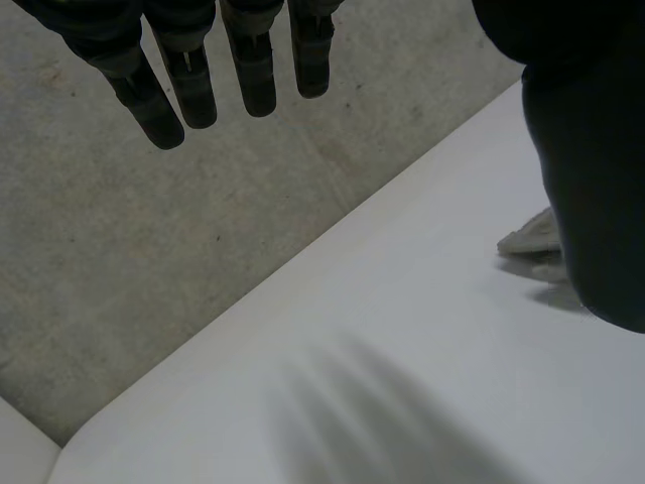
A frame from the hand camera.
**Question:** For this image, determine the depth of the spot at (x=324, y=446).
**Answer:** 275 millimeters

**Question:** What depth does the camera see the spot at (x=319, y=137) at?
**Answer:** 659 millimeters

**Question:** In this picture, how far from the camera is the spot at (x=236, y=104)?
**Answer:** 603 millimeters

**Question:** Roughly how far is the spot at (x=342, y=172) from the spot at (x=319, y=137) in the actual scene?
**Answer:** 70 millimeters

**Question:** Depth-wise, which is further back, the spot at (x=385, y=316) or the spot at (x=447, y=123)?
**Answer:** the spot at (x=447, y=123)

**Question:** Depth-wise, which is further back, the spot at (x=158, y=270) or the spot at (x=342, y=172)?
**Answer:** the spot at (x=342, y=172)

